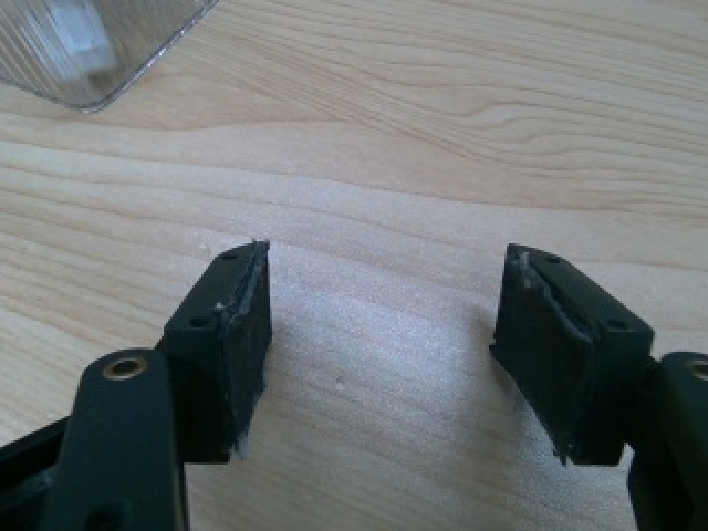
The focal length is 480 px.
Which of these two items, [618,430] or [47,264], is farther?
[47,264]

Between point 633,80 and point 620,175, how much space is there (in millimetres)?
42

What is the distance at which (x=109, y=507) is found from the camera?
0.045 meters

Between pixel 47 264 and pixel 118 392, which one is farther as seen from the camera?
pixel 47 264

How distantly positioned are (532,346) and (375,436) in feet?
0.123

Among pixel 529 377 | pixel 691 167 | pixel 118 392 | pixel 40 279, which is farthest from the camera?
pixel 691 167

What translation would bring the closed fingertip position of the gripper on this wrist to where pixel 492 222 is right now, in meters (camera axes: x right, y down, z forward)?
(0.029, -0.018, 0.012)

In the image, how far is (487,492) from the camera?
9.4cm

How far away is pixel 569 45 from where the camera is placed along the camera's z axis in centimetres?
16.1

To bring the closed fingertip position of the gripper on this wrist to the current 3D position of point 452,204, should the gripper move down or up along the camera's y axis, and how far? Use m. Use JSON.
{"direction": "up", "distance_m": 0.022}

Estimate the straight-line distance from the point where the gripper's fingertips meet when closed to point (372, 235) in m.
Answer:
0.017

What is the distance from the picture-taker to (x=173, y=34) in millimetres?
154

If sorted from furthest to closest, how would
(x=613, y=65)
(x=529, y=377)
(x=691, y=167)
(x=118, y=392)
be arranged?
(x=613, y=65) → (x=691, y=167) → (x=529, y=377) → (x=118, y=392)

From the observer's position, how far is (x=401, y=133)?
13.9cm

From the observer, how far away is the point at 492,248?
4.76 inches

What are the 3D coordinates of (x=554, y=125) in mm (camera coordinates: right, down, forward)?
(59, -42, 142)

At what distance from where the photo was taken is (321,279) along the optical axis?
0.116 metres

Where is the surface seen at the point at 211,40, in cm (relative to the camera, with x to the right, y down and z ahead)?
(-4.7, -7.4, 15.8)

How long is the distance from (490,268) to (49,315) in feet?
0.342

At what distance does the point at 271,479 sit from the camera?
94mm

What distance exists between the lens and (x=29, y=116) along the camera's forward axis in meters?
0.140

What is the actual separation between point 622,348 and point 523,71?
0.381 feet

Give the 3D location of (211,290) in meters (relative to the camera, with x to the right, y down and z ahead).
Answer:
(-0.023, 0.004, 0.076)

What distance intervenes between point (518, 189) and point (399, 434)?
0.239 feet

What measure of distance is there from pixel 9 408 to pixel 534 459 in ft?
0.357

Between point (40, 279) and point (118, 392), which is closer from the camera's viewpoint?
point (118, 392)

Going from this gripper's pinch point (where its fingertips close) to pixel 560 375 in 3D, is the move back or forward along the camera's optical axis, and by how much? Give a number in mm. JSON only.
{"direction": "back", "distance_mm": 39}
